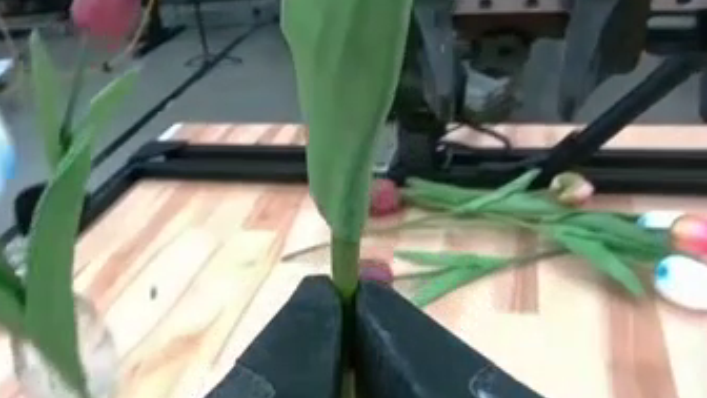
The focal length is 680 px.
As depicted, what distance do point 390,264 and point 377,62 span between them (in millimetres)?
564

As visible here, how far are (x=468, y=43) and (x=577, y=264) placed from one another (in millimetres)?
360

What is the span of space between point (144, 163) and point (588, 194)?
0.531 metres

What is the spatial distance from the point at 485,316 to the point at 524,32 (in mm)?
307

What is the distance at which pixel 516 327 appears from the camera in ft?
1.833

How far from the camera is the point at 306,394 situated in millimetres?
68

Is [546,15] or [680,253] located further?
[680,253]

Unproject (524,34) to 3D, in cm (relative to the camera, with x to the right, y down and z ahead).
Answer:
(7.7, -7.5, 32.1)

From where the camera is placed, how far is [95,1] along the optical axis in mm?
358

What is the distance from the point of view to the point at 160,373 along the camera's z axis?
53.2 centimetres

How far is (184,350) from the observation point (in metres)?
0.558

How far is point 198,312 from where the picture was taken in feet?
1.974

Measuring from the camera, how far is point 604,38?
27.9 cm

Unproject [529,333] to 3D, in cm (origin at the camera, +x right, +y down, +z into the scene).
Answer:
(13.5, 10.5, 55.0)

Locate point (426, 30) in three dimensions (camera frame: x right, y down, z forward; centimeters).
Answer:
(2.9, -7.0, 28.7)

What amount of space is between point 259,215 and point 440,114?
20.03 inches

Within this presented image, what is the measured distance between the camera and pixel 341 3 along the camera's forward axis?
90 millimetres

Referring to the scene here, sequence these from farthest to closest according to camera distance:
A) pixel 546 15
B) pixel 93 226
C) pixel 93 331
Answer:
pixel 93 226 → pixel 93 331 → pixel 546 15

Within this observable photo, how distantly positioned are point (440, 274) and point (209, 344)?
21.6 cm

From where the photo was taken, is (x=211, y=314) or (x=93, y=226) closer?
(x=211, y=314)

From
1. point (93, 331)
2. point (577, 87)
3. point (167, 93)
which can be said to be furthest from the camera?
point (167, 93)

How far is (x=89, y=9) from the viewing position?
36.0cm

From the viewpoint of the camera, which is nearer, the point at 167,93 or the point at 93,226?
the point at 93,226
